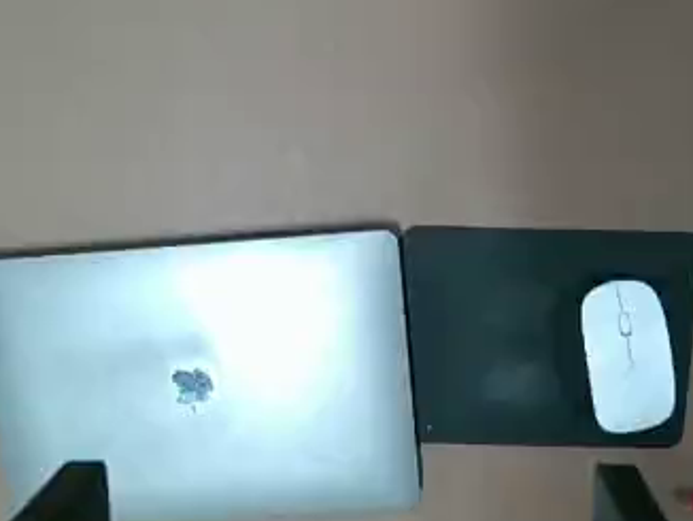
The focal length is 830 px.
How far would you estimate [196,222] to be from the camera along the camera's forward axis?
0.58 meters

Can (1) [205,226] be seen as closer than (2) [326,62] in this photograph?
No

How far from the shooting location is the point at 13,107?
22.42 inches

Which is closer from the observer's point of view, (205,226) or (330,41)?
(330,41)

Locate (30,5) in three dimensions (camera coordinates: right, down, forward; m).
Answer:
(-0.209, -0.170, 0.549)

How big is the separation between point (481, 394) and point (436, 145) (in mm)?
184

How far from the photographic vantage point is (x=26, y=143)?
576 millimetres

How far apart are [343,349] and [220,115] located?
18.4cm

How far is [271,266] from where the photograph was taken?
57.8 centimetres

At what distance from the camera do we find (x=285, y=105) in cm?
55.5

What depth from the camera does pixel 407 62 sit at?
541 millimetres

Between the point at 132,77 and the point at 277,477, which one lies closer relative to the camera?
the point at 132,77

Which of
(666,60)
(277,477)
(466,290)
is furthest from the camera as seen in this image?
(277,477)

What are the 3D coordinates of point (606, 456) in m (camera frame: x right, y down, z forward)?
(0.193, 0.144, 0.607)

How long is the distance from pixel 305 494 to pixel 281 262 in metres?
0.18

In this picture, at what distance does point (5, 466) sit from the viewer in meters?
0.64

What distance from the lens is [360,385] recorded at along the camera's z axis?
23.53 inches

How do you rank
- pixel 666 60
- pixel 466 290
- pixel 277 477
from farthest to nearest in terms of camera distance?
pixel 277 477 > pixel 466 290 > pixel 666 60

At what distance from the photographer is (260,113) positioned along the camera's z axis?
55.7 cm

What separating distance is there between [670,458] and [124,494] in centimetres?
40.6

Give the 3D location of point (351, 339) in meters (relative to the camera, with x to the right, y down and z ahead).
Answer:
(0.004, 0.055, 0.588)

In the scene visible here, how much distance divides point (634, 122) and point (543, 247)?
0.345ft

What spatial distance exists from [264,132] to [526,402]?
0.27m
